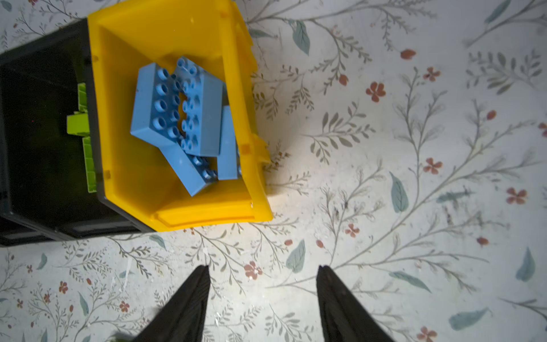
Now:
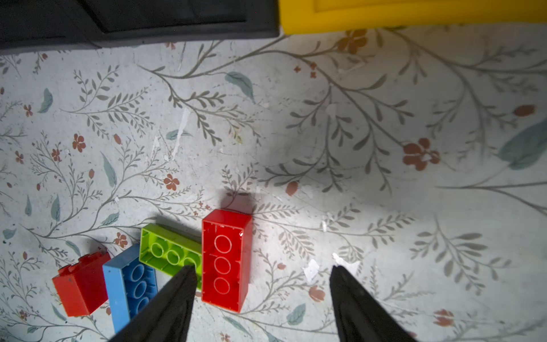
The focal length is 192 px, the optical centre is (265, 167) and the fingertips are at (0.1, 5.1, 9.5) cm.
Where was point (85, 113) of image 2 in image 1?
[68, 266]
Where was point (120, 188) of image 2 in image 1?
[91, 316]
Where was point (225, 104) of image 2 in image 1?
[151, 252]
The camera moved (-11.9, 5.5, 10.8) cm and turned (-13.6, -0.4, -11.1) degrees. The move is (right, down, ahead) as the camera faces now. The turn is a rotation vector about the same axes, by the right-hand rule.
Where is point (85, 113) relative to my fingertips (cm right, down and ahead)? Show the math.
Same point in image 1: (68, 266)
Lens distortion: small, but non-square pixels can throw off triangulation
Depth by eye ≈ 17.4 cm
Right of the camera ≈ -16.3 cm
Down from the camera ≈ -4.6 cm
Offset = (right, down, depth) - fingertips = (-16.3, -4.6, 17.4) - (0.1, 5.1, 9.5) = (-16.4, -9.7, 7.9) cm
Is that point where the fingertips would close? no
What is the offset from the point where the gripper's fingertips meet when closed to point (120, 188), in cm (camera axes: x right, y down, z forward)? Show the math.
Same point in image 1: (91, 316)
Lens distortion: small, but non-square pixels can throw off triangulation
Depth by eye ≈ 17.8 cm
Right of the camera ≈ -13.4 cm
Down from the camera ≈ 1.8 cm
Offset = (right, down, depth) - fingertips = (-13.4, 1.8, 17.8) - (0.1, 5.1, 9.5) = (-13.5, -3.3, 8.3) cm
Is that point where the fingertips would close? no
